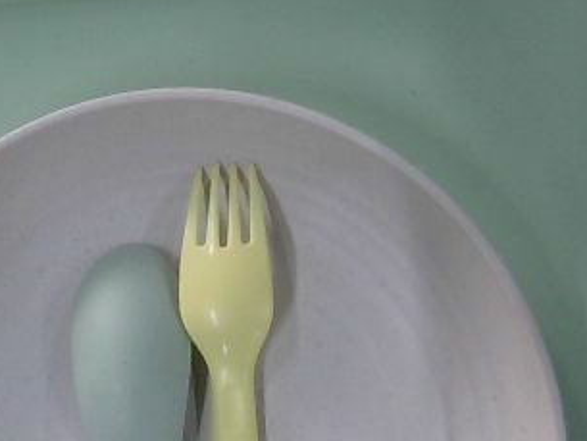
Operator: How much distance separates the camera from the spot at pixel (516, 376)?
Robot: About 23.2 cm from the camera.
Operator: What's the depth of the spot at pixel (210, 397) in this frame?
Robot: 24.4 cm.
Operator: Let me know the depth of the spot at pixel (268, 68).
Robot: About 26.1 cm from the camera.
Operator: Quick one: depth of the spot at pixel (530, 12)?
Robot: 25.7 cm from the camera.
Operator: What's the distance between the spot at pixel (516, 376) and the spot at pixel (168, 112)?
Robot: Around 11.4 cm.
Operator: Is the spot at pixel (49, 245) less than 10 cm out from the lens? Yes or no?
Robot: No
Operator: What's the depth to the spot at pixel (584, 309)?
Robot: Around 24.8 cm.
Operator: distance camera the spot at pixel (168, 112)
Robot: Maybe 23.6 cm.
